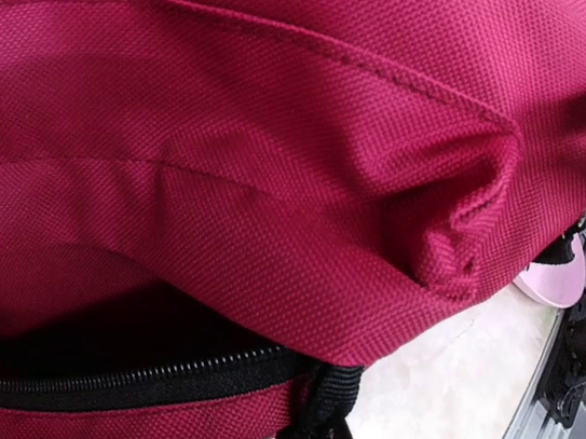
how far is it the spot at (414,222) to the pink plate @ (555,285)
43 centimeters or so.
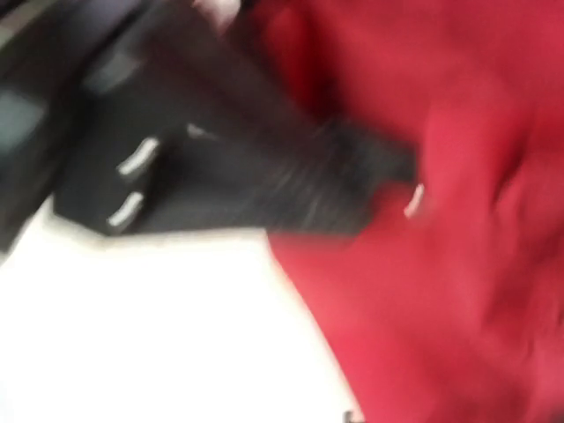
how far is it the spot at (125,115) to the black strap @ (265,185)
4 centimeters or so.
